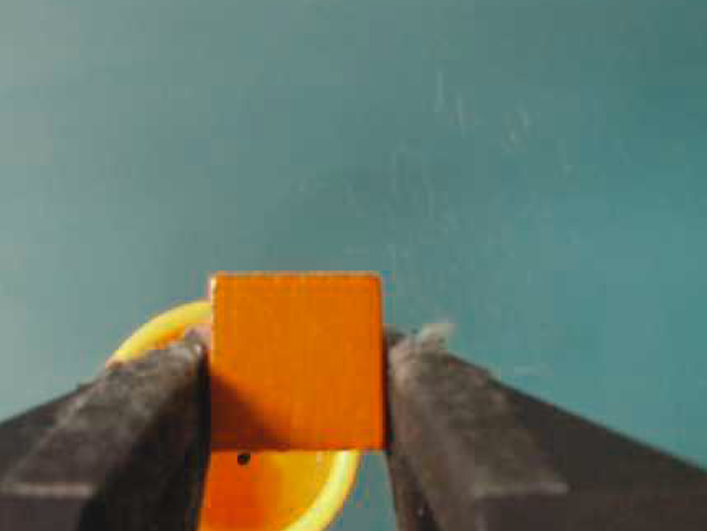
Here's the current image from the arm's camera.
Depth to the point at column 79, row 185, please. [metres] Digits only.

0.297

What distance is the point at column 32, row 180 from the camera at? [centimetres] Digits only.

29.6

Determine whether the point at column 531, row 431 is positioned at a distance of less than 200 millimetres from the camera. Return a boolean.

True

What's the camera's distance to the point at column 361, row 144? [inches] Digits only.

12.0

